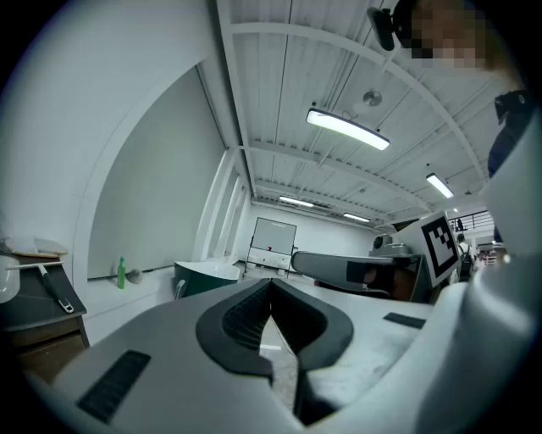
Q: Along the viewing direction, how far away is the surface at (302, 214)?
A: 4.72 m
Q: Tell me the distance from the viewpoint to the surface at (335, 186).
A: 3.44 m
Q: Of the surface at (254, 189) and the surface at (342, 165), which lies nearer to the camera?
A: the surface at (342, 165)
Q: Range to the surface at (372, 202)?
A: 3.66 m
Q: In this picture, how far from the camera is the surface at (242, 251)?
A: 4.56 m
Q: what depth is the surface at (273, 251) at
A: 3.72 m
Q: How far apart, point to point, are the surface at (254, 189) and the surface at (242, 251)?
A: 2.28 m
